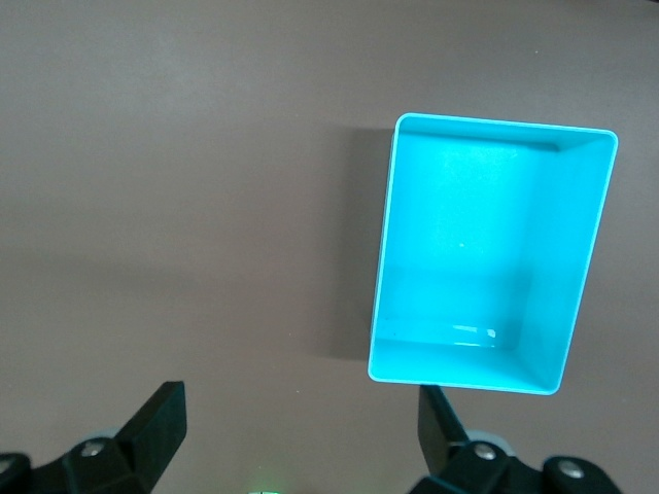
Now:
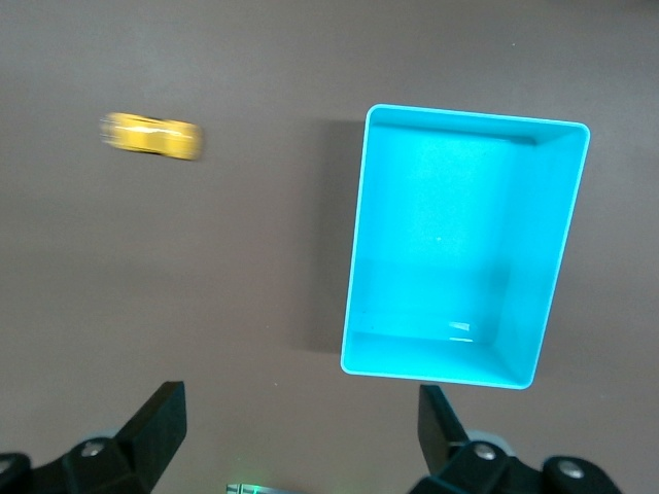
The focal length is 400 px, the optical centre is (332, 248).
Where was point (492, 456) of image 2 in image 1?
on the gripper
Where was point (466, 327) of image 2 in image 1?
[492, 333]
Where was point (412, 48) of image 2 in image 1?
[436, 56]
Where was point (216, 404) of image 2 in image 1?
[238, 413]
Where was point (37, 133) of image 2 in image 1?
[60, 142]
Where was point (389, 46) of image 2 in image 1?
[413, 54]
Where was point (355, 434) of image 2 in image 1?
[378, 441]
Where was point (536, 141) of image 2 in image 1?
[560, 147]
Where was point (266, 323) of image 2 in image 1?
[289, 331]
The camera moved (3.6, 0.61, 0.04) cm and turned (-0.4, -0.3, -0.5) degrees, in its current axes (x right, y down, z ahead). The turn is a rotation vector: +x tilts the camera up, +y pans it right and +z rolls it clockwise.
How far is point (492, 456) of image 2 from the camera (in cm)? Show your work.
In image 1: it moves with the camera, so can't triangulate
Estimated depth: about 10.1 cm
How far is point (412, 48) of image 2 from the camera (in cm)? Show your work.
In image 1: (436, 56)
Lens distortion: small
Without the rotation = (436, 56) rotated by (0.4, 0.3, 0.5) degrees = (440, 53)
Parallax in x = 440 - 412 = 28 px
Pixels from centre = 440 - 332 = 108 px
Depth = (focal length * move right - pixels from centre * move ahead) / parallax = (400 * 3.6 - 108 * 0.04) / 28 = (1440 - 4.32) / 28 = 1435.68 / 28 = 51.3 cm
